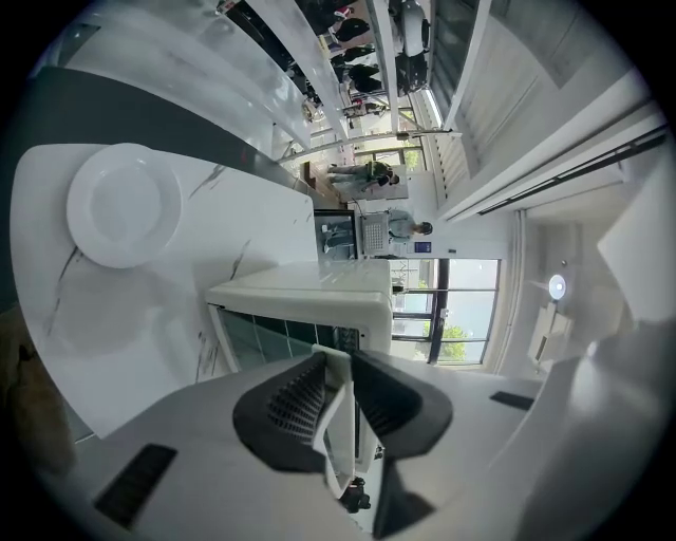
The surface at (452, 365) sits 4.26 m from the camera.
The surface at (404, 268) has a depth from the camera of 4.54 m.
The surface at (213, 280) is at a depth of 0.23 m.
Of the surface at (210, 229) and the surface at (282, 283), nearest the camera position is the surface at (282, 283).
